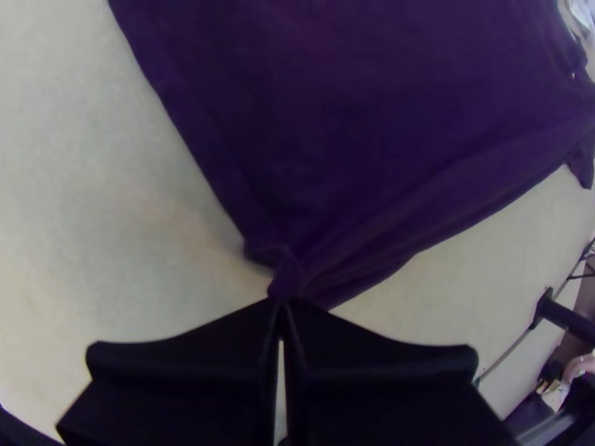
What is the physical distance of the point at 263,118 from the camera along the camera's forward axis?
129 mm

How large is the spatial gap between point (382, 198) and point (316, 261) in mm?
50

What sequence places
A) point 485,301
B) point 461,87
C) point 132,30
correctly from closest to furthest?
point 132,30 < point 461,87 < point 485,301

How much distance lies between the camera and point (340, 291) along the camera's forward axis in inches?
6.14

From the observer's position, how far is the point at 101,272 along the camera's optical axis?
12.1 centimetres

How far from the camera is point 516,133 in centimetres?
17.3

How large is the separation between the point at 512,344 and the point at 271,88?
0.395 metres

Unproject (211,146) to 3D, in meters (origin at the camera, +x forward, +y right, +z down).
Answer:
(0.124, -0.039, -0.036)

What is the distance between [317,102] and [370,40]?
54 millimetres

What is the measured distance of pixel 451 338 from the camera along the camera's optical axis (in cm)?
21.0

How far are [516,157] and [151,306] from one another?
0.886 ft

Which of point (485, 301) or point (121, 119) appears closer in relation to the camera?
point (121, 119)

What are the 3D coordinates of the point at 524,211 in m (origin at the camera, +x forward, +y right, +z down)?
(0.209, 0.218, -0.013)

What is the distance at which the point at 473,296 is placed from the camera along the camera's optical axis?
20.6 cm

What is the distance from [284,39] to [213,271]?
0.123 metres

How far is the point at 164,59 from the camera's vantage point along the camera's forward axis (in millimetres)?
108

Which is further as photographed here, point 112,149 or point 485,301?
point 485,301

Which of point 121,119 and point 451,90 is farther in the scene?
point 451,90

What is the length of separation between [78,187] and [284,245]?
0.356 feet

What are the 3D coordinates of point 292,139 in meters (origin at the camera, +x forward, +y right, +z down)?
(0.135, -0.002, -0.040)

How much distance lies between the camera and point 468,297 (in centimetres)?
20.4

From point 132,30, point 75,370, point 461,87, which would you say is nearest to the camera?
point 132,30

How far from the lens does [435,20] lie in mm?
145
